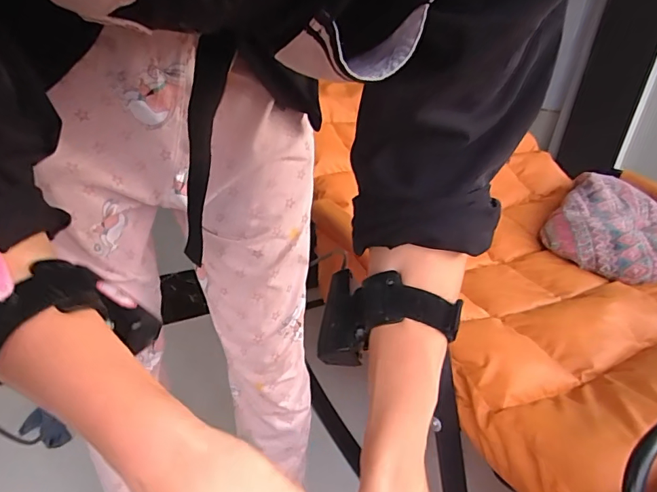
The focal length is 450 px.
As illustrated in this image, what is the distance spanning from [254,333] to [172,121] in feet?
0.85

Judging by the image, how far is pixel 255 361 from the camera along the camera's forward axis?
1.821ft

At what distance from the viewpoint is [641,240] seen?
92.9cm

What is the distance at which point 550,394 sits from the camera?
0.63 metres

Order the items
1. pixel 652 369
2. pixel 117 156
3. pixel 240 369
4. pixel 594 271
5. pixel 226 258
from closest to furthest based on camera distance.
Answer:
pixel 117 156 → pixel 226 258 → pixel 240 369 → pixel 652 369 → pixel 594 271

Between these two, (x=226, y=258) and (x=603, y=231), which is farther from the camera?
(x=603, y=231)

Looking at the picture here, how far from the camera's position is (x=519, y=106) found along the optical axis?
0.926ft

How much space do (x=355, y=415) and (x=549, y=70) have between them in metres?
0.78

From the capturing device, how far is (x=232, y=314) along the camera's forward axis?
0.55 metres

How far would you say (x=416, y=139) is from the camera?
29.6cm

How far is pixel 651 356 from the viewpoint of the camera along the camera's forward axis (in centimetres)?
71.7

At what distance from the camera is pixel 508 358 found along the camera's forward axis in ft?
2.25

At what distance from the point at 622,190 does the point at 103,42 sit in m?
1.14

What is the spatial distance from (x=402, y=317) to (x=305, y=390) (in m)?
0.40

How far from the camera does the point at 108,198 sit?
0.47 m

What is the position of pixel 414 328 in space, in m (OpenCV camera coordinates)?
(0.054, 0.052, 0.286)

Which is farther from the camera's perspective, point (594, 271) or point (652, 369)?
point (594, 271)

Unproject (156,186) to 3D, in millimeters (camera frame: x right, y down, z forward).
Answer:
(-183, -64, 476)

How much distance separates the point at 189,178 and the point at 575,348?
634 millimetres

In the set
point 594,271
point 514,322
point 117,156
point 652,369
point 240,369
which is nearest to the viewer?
point 117,156

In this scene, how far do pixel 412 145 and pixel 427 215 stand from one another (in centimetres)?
4.7

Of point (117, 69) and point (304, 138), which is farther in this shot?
point (304, 138)

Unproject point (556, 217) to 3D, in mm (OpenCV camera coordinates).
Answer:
(520, -64, 1035)
